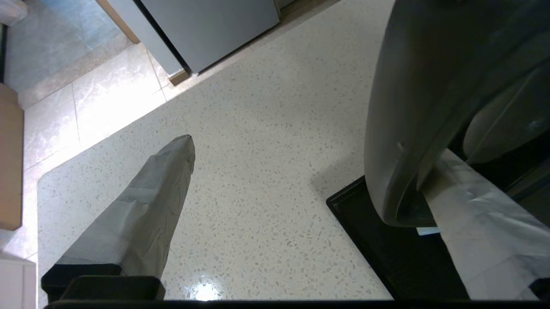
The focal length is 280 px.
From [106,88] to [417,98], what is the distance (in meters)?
2.226

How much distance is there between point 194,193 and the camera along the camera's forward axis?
31.8cm

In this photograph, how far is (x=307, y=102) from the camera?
1.084 ft

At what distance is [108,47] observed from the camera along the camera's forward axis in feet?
7.007

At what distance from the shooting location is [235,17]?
1486mm

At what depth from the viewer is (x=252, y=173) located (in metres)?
0.309

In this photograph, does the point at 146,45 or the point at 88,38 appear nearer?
the point at 146,45

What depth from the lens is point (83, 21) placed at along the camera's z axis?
2442 mm

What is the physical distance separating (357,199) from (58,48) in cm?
296.6

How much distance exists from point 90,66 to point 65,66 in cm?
26.5

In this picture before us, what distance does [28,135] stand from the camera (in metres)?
1.878

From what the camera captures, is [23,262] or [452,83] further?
[23,262]

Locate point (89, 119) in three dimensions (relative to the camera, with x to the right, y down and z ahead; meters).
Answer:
(-1.189, -0.245, 1.789)

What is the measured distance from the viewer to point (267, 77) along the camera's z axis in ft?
1.197

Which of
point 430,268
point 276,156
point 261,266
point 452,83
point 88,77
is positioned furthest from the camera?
point 88,77

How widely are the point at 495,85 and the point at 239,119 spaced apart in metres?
0.300

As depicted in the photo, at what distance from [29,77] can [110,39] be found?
0.740m

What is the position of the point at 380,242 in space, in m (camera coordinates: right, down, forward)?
(0.092, 0.074, 0.243)

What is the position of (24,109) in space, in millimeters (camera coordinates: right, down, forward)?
(-1827, -353, 2032)

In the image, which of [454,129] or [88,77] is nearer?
[454,129]

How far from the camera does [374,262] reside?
238mm

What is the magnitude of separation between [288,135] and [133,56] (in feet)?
6.819

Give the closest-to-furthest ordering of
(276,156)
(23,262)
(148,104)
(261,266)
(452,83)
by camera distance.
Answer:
(452,83) < (261,266) < (276,156) < (23,262) < (148,104)
